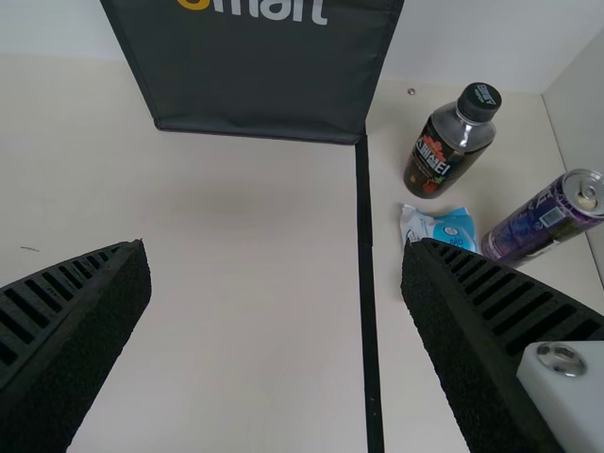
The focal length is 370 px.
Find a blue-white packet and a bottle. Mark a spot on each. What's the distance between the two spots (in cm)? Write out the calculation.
Blue-white packet: pixel (439, 226), depth ≈ 43.2 cm
Bottle: pixel (449, 142), depth ≈ 40.7 cm
Difference across the image ≈ 9.3 cm
Depth difference = 43.2 - 40.7 = 2.5 cm
Total distance = sqrt(difference across the image^2 + depth difference^2) = sqrt(9.3^2 + 2.5^2) = 9.6 cm
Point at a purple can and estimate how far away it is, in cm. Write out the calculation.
Location: (543, 224)
Edges: (533, 196), (558, 244)
Apparent size = sqrt((558 - 533)^2 + (244 - 196)^2) = 54 px
Actual size ≈ 5.6 cm
Depth = focal length * actual size / apparent size = 370 * 5.6 / 54 = 38.4 cm
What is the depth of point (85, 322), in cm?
7.9
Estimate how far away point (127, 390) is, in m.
0.382
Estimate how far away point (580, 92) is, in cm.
53.4
